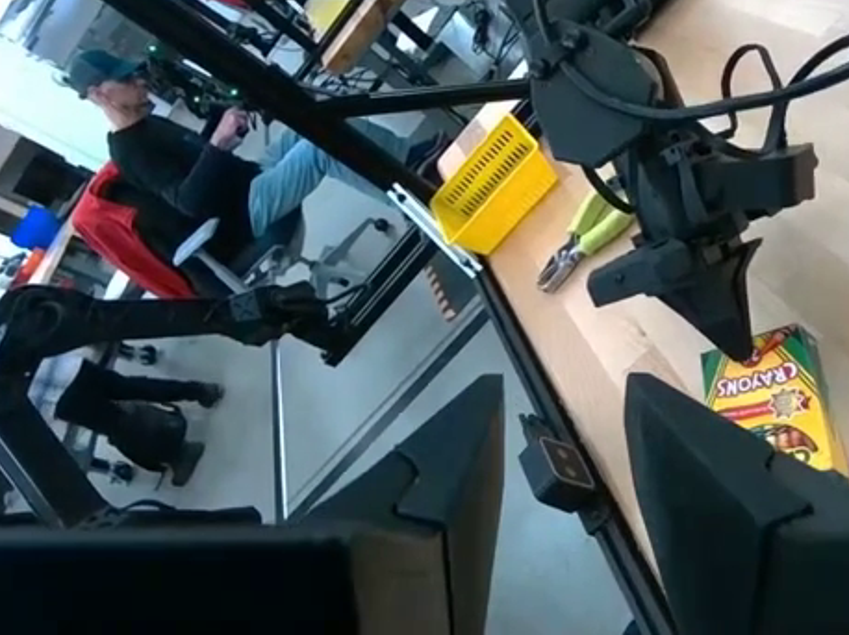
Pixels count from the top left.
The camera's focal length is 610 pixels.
Q1. Let me know the length of the yellow basket at (469, 200).
A) 51 centimetres B) 23 centimetres C) 16 centimetres D) 35 centimetres
A1. C

Q2. Report the depth value at the yellow basket at (469, 200).
A) 34 centimetres B) 51 centimetres C) 76 centimetres D) 114 centimetres
A2. C

Q3. Where along the depth axis is the pliers at (588, 243), counting from the camera?
A) 59 centimetres B) 113 centimetres
A3. A

